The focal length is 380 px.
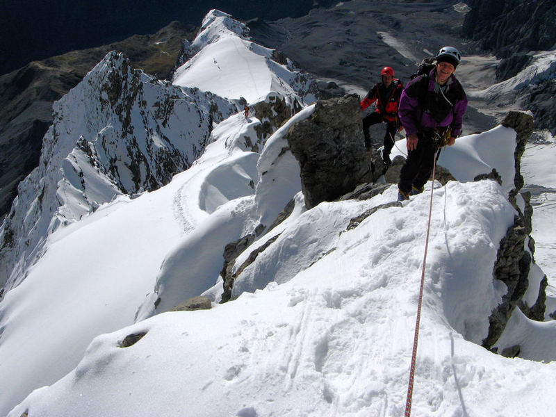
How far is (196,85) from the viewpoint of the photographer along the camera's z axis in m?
57.2

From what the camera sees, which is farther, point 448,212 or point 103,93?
point 103,93

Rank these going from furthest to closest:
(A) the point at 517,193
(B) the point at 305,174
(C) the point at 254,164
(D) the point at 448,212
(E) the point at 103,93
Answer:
(E) the point at 103,93, (C) the point at 254,164, (A) the point at 517,193, (B) the point at 305,174, (D) the point at 448,212

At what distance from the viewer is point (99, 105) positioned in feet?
135

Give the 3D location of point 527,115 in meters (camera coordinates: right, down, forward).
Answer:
(7.32, -2.73, 11.28)

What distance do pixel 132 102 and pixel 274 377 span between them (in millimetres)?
43275

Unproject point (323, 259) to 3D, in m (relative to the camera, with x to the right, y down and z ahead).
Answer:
(0.63, 0.71, 5.32)

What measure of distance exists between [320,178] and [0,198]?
197 feet

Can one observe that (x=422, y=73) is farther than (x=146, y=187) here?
No

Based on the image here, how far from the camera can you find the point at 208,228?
11.0 m

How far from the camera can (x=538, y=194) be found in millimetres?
59469

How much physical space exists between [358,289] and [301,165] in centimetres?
536

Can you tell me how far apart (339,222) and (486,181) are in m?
2.25

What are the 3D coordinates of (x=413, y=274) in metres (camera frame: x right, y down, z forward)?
(1.47, 0.71, 4.14)

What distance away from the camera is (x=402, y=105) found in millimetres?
6035

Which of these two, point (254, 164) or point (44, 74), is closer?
point (254, 164)

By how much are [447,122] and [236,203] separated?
6947 mm

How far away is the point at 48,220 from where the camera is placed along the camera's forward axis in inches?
1066

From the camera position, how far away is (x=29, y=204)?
118 ft

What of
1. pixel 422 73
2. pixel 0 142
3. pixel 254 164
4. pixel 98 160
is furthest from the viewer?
pixel 0 142

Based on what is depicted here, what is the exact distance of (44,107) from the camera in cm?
6825

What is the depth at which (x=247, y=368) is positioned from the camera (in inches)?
134

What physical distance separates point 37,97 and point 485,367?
8511cm
